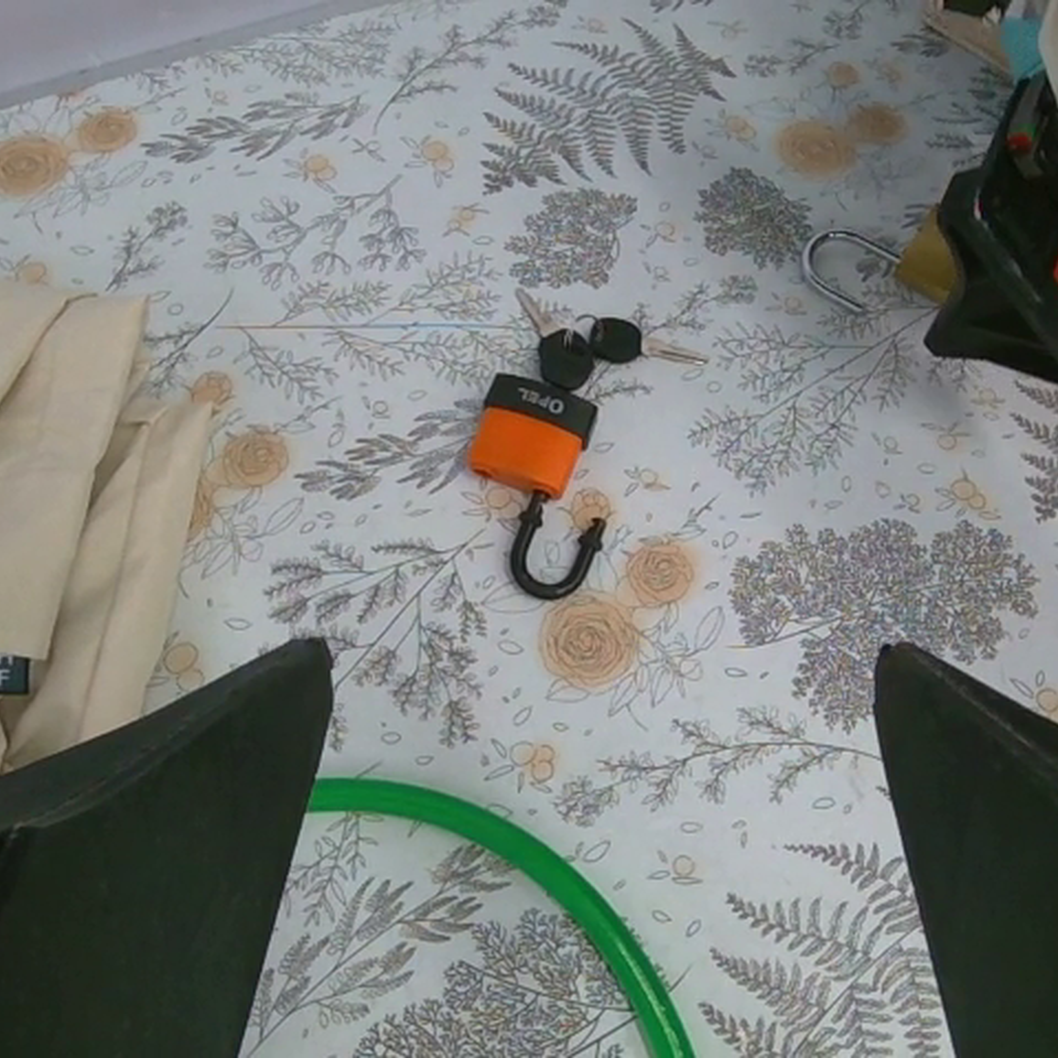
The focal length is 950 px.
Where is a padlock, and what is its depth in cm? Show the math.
Location: (538, 419)
Edges: (514, 488), (548, 386)
Span in pixels = √((548 - 514)² + (488 - 386)²) = 108 px
True span ≈ 4.5 cm
Distance from the camera = focal length × true span / span in pixels = 950 × 4.5 / 108 = 39.6 cm
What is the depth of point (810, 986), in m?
0.334
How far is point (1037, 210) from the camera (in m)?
0.328
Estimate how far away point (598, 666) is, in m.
0.374
